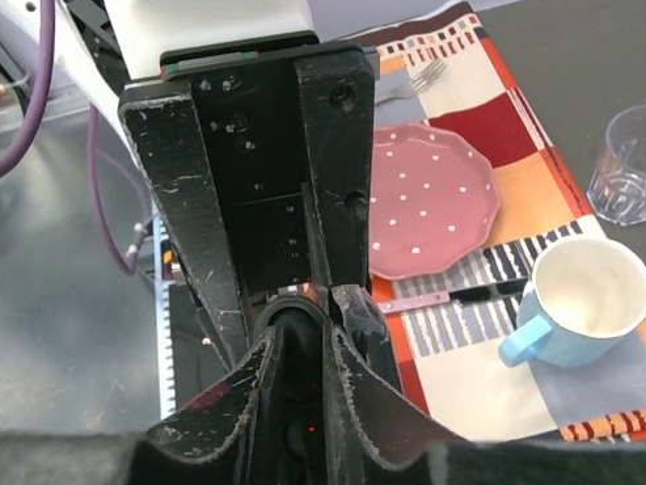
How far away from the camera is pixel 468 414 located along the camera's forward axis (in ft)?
1.443

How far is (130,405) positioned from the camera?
485mm

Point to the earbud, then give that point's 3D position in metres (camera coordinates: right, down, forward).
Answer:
[299, 342], at (-0.007, 0.028, 0.141)

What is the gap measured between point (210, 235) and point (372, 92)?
64 mm

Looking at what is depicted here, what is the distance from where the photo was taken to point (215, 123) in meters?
0.160

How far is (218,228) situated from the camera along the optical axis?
15.6 centimetres

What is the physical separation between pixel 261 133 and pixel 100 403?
1.403 feet

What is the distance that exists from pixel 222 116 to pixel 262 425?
0.338 ft

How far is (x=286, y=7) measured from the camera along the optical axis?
0.509 ft

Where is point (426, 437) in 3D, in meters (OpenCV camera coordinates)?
(0.015, 0.028, 0.073)

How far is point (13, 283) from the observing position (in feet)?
1.898

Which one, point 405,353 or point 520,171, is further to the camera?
point 520,171

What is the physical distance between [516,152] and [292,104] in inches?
18.38

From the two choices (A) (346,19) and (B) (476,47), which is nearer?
(B) (476,47)

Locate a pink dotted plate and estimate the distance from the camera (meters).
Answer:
(429,198), 0.548 meters

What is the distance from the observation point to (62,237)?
603 millimetres

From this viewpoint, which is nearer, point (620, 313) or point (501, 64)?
point (620, 313)

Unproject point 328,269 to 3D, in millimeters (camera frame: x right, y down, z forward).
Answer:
(2, 9, 162)

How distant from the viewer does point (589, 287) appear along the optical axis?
0.413 metres

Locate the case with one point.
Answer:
[320,467]
